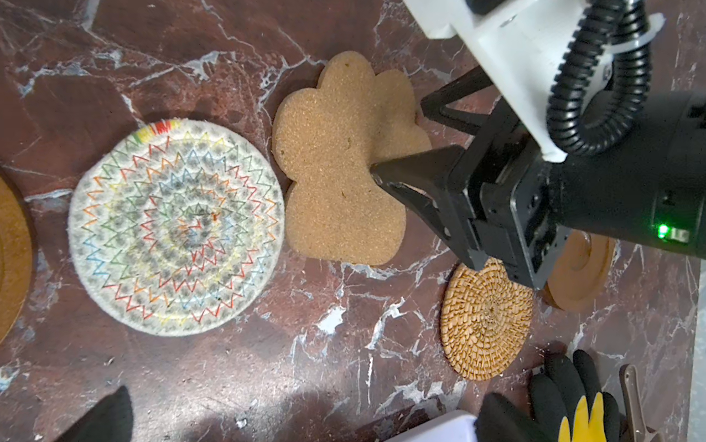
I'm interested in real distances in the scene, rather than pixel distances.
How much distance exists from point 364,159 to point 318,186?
37 millimetres

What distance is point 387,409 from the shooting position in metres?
0.283

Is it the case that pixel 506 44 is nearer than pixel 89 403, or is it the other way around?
pixel 506 44

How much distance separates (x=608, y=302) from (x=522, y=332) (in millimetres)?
151

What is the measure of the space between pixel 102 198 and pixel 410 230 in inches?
7.71

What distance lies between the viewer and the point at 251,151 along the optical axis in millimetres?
197

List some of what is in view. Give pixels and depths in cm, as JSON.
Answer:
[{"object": "woven round", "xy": [176, 227], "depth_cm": 18.1}]

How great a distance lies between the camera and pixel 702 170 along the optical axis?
0.452ft

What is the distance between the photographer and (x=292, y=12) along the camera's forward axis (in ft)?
0.685

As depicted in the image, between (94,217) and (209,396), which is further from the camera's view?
(209,396)

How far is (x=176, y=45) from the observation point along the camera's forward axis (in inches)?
6.94

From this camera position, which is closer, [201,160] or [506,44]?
[506,44]

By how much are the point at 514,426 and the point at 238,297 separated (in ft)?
0.499

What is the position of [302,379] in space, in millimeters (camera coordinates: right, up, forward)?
(-34, -94, 241)

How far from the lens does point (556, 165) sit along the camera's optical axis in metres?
0.166

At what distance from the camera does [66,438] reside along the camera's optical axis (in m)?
0.070

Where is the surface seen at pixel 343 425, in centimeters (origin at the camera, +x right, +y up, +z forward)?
(-0.8, -13.0, 26.3)

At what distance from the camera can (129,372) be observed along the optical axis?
0.598 ft
